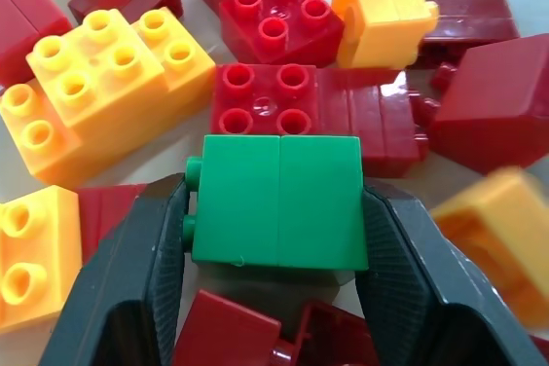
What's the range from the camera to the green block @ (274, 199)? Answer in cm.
9.2cm

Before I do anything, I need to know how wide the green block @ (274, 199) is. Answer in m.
0.039m

